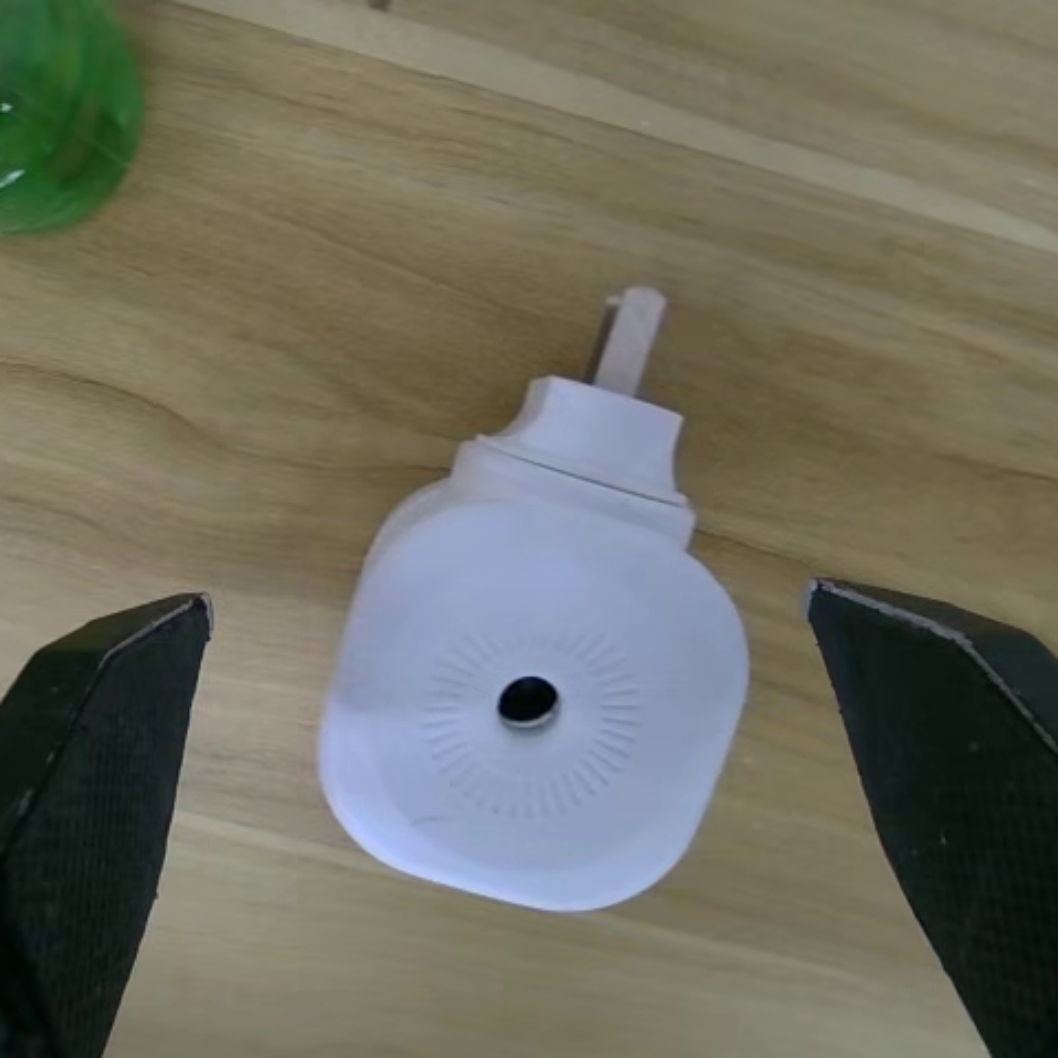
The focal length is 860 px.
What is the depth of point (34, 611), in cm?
14.3
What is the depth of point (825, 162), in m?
0.135
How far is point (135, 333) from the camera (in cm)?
13.7
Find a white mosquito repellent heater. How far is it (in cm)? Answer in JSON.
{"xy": [538, 693], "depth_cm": 10.9}
